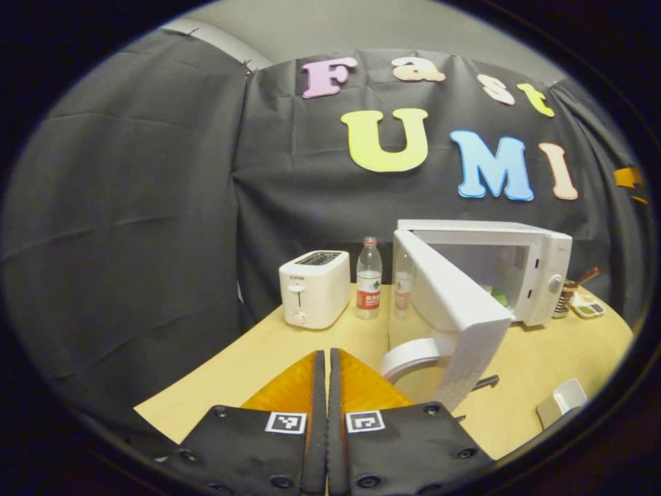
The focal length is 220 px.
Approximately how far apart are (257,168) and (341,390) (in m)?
0.93

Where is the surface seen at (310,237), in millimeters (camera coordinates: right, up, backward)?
(-79, 48, -857)

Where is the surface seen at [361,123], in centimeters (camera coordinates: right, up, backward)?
(12.8, 56.7, -74.9)

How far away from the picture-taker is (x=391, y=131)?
731 millimetres

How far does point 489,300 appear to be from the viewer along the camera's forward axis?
110mm

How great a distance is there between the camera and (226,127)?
2.515ft

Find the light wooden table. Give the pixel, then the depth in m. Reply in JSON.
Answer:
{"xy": [291, 348], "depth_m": 0.451}

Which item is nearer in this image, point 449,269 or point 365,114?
point 449,269

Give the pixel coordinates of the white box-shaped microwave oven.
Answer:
(525, 272)

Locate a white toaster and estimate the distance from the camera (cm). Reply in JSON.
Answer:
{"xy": [313, 288], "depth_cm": 49.8}

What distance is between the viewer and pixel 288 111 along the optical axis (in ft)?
2.67

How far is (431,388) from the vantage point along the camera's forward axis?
0.11m

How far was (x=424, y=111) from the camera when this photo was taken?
0.68 meters

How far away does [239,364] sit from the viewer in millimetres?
379

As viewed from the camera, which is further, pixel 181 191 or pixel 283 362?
pixel 181 191

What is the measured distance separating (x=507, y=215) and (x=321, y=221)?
29.70 inches

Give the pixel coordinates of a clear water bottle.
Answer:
(369, 288)

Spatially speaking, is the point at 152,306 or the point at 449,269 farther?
the point at 152,306

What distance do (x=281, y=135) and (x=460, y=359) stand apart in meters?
0.99

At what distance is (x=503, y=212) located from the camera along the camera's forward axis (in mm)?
656

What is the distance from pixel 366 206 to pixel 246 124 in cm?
71.3
